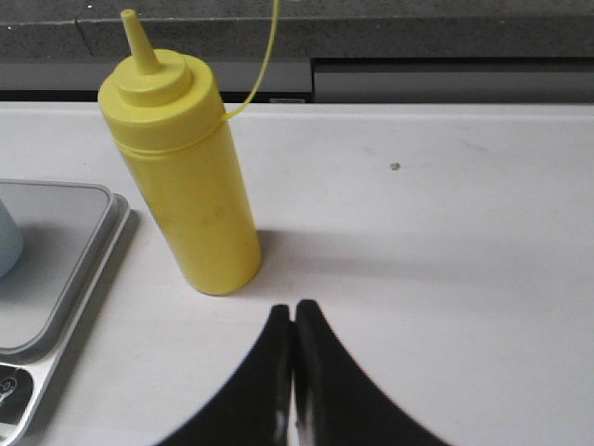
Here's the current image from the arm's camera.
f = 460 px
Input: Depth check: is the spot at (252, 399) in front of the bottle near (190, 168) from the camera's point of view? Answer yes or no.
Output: Yes
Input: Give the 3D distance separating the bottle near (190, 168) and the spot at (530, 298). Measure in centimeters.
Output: Around 24.6 centimeters
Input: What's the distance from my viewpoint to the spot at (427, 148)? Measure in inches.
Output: Around 16.8 inches
